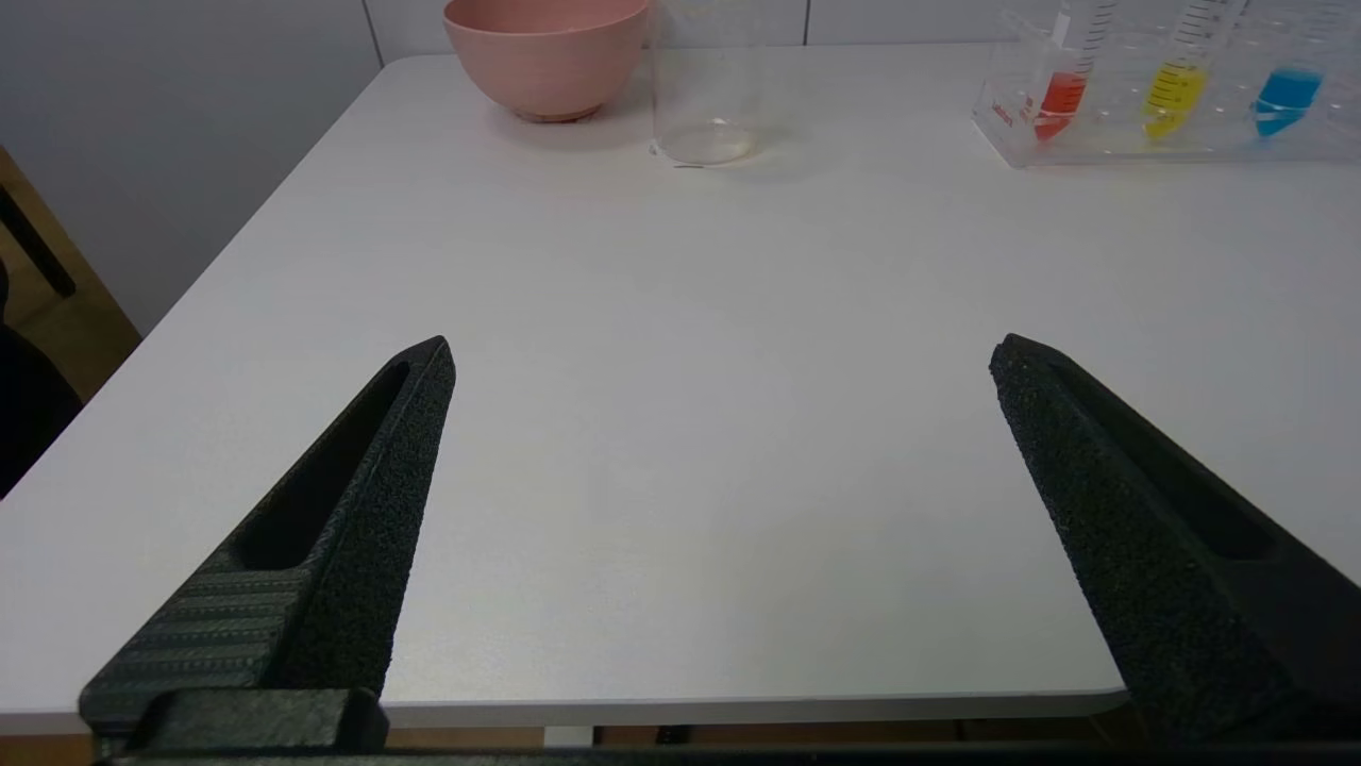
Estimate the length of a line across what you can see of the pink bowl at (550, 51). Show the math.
Real span ≈ 12.6 cm
Edge pixels: (460, 61), (638, 61)
Span in the image = 638 - 460 = 178 px
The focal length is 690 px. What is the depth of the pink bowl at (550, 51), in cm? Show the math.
Distance from the camera = focal length · real span / span in the image = 690 · 12.6 / 178 = 48.8 cm
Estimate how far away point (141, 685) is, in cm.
6.1
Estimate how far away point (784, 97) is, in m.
0.525
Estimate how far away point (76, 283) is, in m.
1.779
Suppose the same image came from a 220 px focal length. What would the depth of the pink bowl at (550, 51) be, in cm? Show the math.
Distance from the camera = focal length · real span / span in the image = 220 · 12.6 / 178 = 15.6 cm
